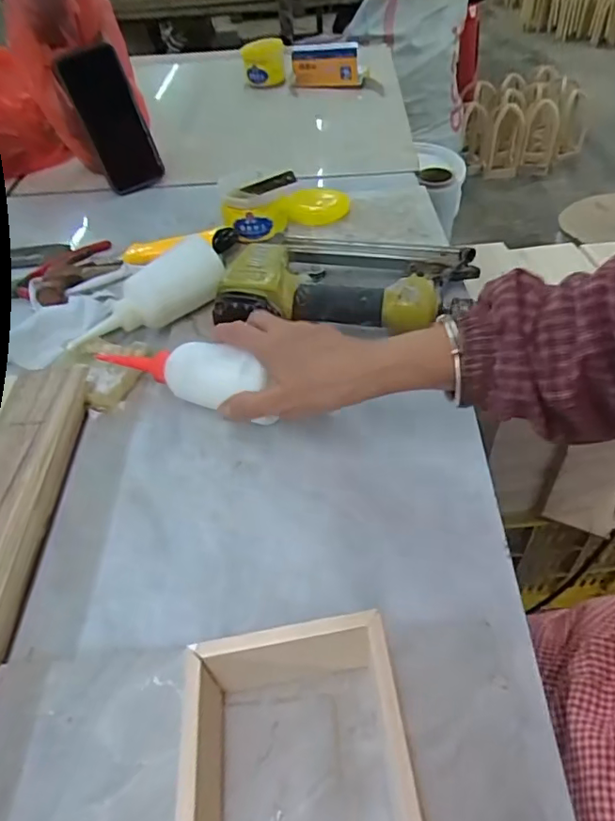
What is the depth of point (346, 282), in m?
0.490
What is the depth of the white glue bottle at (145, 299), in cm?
52.6
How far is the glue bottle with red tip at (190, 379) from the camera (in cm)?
45.6
